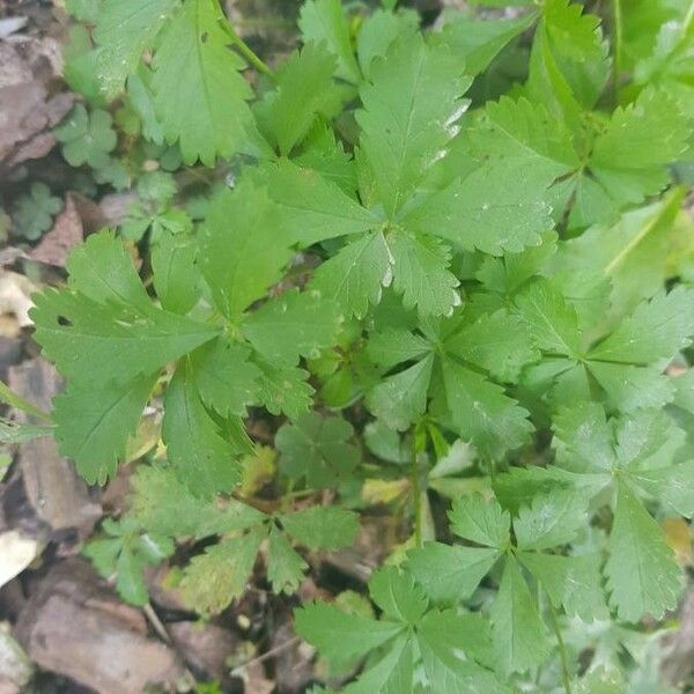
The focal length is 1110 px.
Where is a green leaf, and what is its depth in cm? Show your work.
Pixel: (110, 338)
Edges: (36, 329), (212, 338)
Size in pixels = √((212 - 36)² + (338 - 329)²) = 176 px
True size ≈ 4.1 cm
Depth = focal length × true size / size in pixels = 1110 × 4.1 / 176 = 25.9 cm
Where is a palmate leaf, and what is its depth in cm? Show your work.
Pixel: (628, 478)
Edges: (596, 404), (656, 614)
Size in pixels = √((656 - 596)² + (614 - 404)²) = 218 px
True size ≈ 5.7 cm
Depth = focal length × true size / size in pixels = 1110 × 5.7 / 218 = 29.0 cm
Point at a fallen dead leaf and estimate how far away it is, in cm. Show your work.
Pixel: (60, 236)
Edges: (46, 263), (76, 207)
Size in pixels = √((76 - 46)² + (263 - 207)²) = 64 px
True size ≈ 1.9 cm
Depth = focal length × true size / size in pixels = 1110 × 1.9 / 64 = 33.0 cm
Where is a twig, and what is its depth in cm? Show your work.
Pixel: (267, 654)
Edges: (231, 672), (300, 639)
Size in pixels = √((300 - 231)² + (672 - 639)²) = 76 px
True size ≈ 2.3 cm
Depth = focal length × true size / size in pixels = 1110 × 2.3 / 76 = 33.6 cm
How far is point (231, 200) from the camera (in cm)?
25.1
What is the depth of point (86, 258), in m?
0.274
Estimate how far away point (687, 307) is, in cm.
29.4
